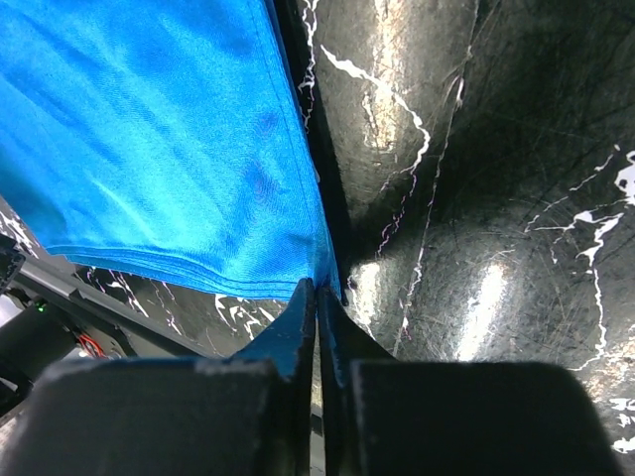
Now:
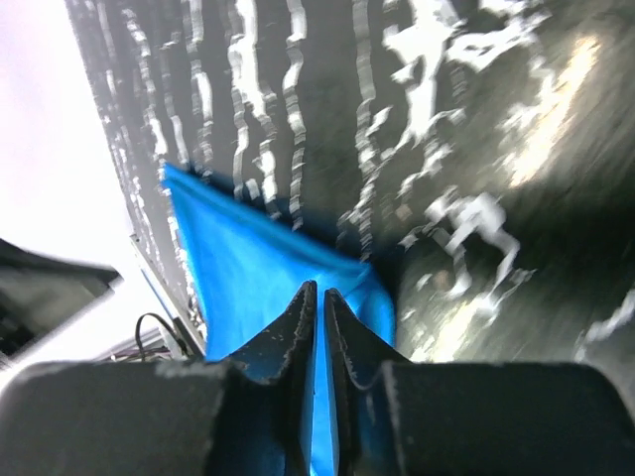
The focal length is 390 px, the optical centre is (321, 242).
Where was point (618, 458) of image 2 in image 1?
on the gripper
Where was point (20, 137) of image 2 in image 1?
out of view
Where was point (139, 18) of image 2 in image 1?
out of view
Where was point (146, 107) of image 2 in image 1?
out of view
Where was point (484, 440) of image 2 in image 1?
on the gripper
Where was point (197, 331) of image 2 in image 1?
[22, 251]
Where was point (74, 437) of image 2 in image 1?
on the gripper
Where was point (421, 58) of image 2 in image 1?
out of view
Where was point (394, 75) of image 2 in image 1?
out of view
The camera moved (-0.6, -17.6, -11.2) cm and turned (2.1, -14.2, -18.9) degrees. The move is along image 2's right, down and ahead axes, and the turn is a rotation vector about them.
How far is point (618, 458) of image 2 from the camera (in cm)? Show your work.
Match in image 1: it moves with the camera, so can't triangulate
Depth ≈ 2.9 cm
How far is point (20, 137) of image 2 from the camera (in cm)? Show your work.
Match in image 1: out of view, so can't triangulate
Depth ≈ 52.1 cm
